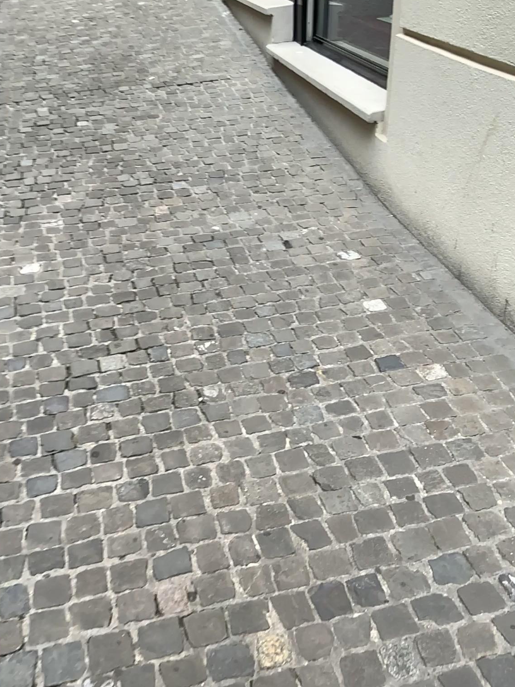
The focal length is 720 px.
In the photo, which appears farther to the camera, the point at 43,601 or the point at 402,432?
the point at 402,432

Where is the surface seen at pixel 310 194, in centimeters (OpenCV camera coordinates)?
(30, -85, 409)

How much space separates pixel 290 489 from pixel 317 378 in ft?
1.86

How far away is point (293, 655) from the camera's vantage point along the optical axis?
1670 millimetres

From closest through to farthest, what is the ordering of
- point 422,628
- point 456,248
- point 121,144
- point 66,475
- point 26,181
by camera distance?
point 422,628 < point 66,475 < point 456,248 < point 26,181 < point 121,144

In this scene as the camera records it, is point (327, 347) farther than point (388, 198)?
No

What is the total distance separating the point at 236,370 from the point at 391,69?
1890mm

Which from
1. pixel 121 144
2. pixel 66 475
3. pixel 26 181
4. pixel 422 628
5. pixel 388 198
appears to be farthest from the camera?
pixel 121 144

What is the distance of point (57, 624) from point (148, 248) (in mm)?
2120

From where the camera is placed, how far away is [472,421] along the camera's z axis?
2356 millimetres

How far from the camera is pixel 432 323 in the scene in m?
2.89

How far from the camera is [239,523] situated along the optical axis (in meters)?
2.02

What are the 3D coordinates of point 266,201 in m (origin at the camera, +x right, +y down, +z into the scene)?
(0.05, -0.79, 4.00)

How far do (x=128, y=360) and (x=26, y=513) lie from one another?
2.60 feet

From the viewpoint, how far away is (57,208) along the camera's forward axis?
3967 millimetres

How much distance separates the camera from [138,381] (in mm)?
2608

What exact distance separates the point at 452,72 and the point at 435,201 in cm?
56

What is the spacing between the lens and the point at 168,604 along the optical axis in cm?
180

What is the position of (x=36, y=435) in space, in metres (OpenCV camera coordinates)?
(-0.72, 0.30, 2.36)

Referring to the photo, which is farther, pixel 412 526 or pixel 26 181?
pixel 26 181

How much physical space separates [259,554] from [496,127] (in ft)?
6.03

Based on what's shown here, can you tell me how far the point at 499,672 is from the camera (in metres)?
1.62

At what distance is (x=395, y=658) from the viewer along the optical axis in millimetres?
1658
